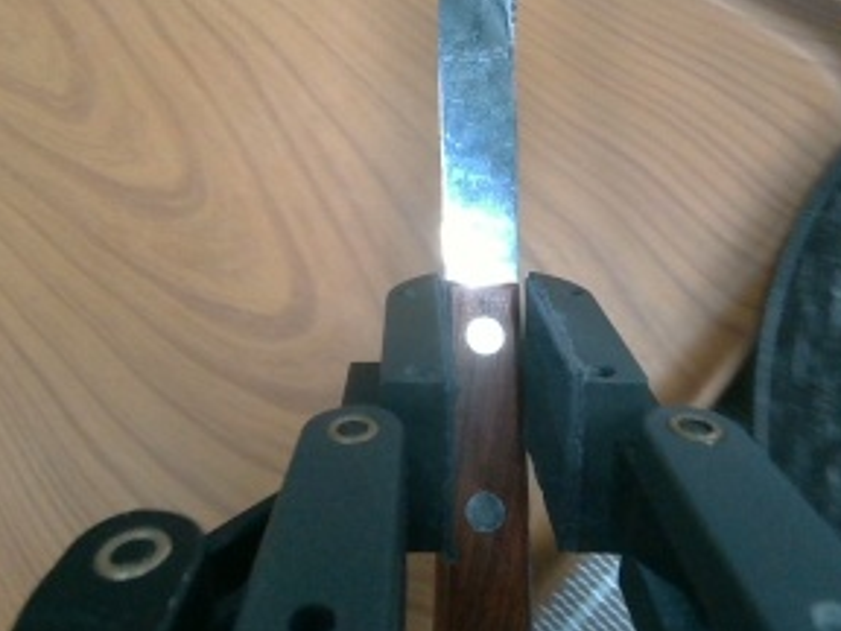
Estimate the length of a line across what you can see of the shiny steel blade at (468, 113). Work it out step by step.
Actual size ≈ 1.2 cm
Endpoints: (442, 113), (515, 113)
Apparent size = 515 - 442 = 73 px
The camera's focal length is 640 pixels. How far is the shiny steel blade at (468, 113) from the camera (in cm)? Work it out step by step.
Depth = focal length * actual size / apparent size = 640 * 1.2 / 73 = 10.5 cm
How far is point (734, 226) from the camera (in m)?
0.15
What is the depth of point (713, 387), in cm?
13.9
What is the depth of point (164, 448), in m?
0.15
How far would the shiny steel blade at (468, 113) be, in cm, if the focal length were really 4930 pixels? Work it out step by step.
Depth = focal length * actual size / apparent size = 4930 * 1.2 / 73 = 81.0 cm
